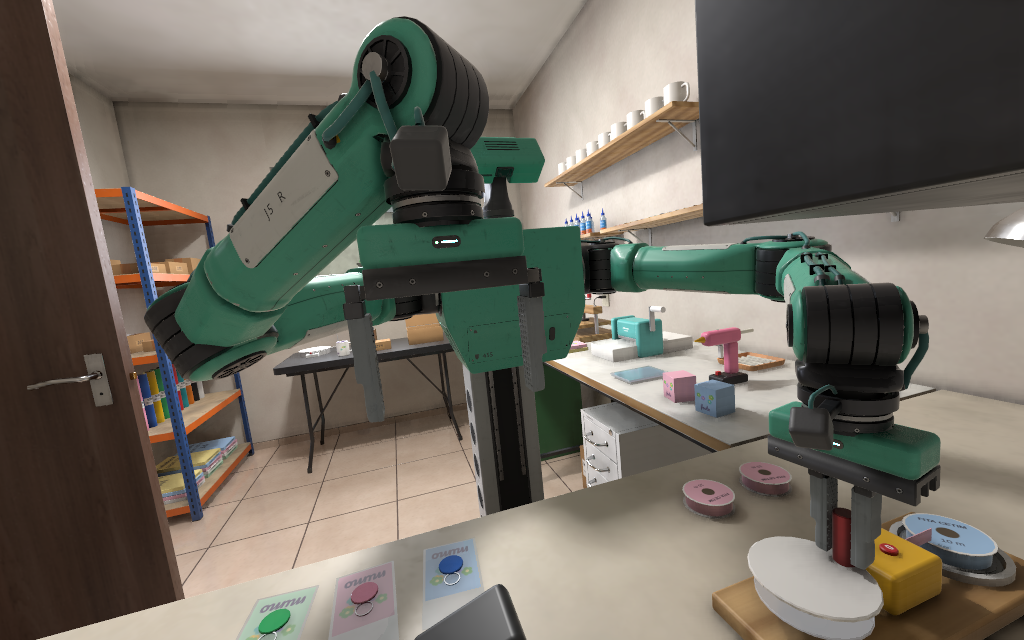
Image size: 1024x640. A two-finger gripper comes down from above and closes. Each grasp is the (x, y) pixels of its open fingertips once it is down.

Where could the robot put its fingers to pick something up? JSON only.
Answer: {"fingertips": [[676, 497], [742, 506]]}

